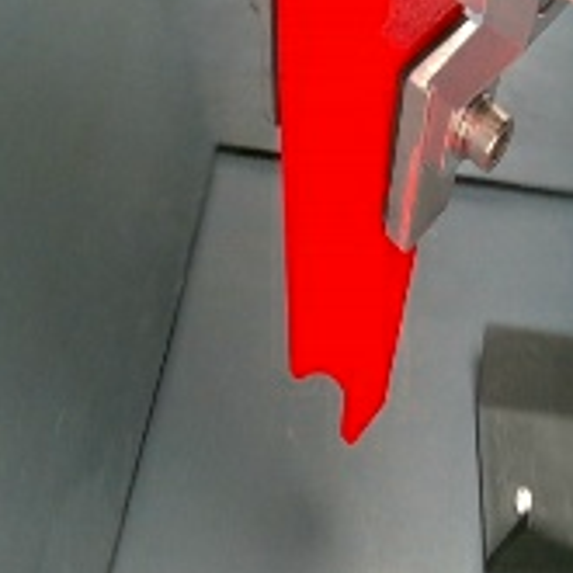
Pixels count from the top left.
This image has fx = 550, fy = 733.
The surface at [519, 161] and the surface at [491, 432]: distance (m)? 0.173 metres or so.
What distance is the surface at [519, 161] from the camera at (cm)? Its depth is about 41.6 centimetres.
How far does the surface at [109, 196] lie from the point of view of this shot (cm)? It's 35.7 centimetres away.
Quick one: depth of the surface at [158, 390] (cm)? The camera is 36.0 centimetres from the surface at [158, 390].
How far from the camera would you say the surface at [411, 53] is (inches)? It's roughly 4.6 inches from the lens.
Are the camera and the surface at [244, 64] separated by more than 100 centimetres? no
